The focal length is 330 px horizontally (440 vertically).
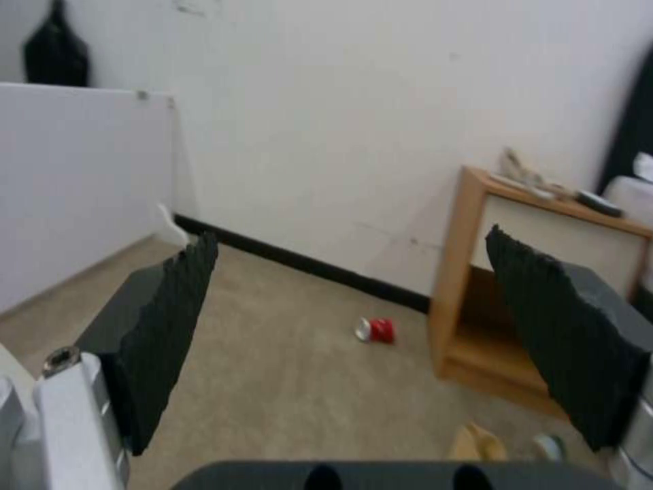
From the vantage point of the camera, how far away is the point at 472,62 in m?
1.042

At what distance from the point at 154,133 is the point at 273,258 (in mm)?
552

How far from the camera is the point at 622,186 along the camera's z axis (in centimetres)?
94.7

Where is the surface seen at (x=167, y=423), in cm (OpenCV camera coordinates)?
(-32.6, 27.5, 67.1)

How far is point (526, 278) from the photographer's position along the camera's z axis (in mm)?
103

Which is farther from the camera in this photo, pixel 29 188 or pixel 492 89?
pixel 492 89

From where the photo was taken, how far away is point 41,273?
0.859 metres

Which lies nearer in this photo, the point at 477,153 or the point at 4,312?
the point at 4,312

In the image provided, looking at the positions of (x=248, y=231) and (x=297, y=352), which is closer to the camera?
(x=297, y=352)

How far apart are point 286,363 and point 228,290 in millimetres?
324

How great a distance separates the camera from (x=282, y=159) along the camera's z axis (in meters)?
1.243

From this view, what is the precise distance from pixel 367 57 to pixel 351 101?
0.117 m

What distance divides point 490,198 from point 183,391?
80.5 cm

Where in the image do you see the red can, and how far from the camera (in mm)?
(378,331), 1038 mm

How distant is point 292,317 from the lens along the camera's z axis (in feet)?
3.459

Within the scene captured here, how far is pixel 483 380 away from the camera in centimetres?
94.5

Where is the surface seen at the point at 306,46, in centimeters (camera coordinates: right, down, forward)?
(-7.1, -51.1, 113.9)

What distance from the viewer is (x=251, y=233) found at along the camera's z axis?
1.332m
